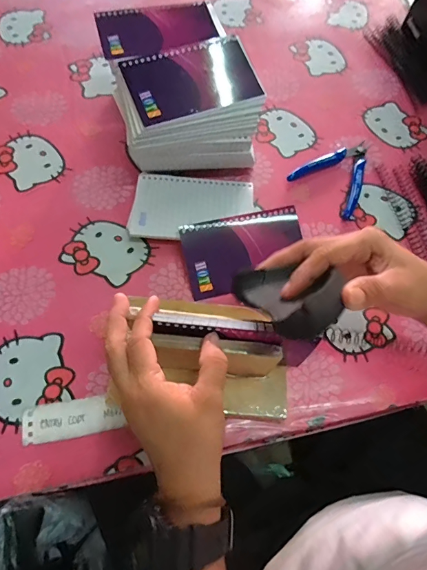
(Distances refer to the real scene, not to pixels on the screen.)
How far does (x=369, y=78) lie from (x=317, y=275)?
0.433 metres

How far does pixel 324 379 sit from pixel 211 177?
0.260 m

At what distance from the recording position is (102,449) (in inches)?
13.19

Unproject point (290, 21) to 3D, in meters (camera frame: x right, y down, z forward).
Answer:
(0.121, -0.411, 0.603)

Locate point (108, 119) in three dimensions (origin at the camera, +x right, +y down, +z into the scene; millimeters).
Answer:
(-133, -209, 486)

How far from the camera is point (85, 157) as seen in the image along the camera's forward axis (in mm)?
465

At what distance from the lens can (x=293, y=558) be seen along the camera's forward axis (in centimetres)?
31.3

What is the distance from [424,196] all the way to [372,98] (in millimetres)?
175

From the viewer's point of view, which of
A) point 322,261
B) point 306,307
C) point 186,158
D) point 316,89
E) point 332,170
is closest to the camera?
point 306,307

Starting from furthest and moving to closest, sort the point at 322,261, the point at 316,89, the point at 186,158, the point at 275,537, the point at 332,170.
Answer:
the point at 316,89
the point at 332,170
the point at 186,158
the point at 275,537
the point at 322,261

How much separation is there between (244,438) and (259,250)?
0.616ft

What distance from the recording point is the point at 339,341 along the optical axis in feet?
1.274

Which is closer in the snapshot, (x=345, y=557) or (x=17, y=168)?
(x=345, y=557)

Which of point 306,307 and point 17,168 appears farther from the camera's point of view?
point 17,168

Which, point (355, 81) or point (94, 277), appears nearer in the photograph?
point (94, 277)

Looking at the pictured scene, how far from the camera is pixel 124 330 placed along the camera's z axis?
0.963 feet

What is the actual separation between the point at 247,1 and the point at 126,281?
20.34 inches

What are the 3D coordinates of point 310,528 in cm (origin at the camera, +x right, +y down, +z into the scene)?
(8.4, 21.1, 33.4)

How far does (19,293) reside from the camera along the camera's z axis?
1.277 feet

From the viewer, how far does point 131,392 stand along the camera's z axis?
0.867ft

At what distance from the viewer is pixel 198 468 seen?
0.837 ft

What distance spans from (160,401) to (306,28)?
0.614m

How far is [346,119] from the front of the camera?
0.523 metres
